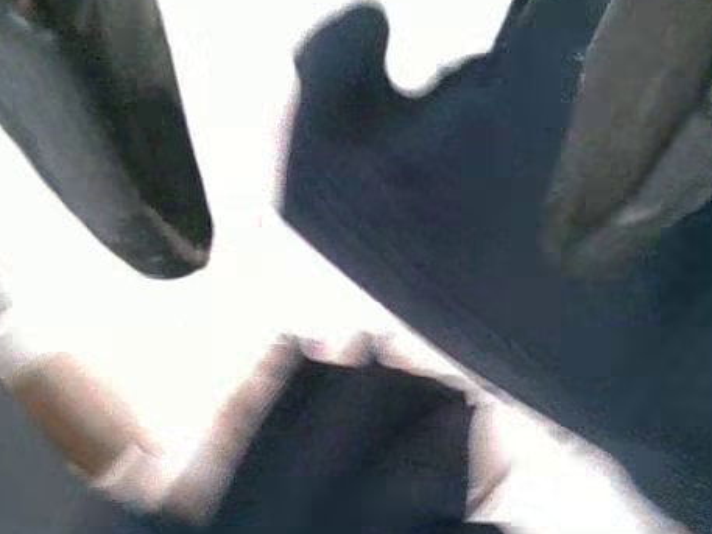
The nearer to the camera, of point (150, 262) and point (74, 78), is point (74, 78).
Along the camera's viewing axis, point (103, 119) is 2.6in out.
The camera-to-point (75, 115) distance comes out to 2.6in.
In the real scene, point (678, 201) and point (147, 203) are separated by 2.5in, point to point.
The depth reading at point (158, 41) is 2.9in.
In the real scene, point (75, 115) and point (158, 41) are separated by 0.6in, point to point.
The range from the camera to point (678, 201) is 3.0in.
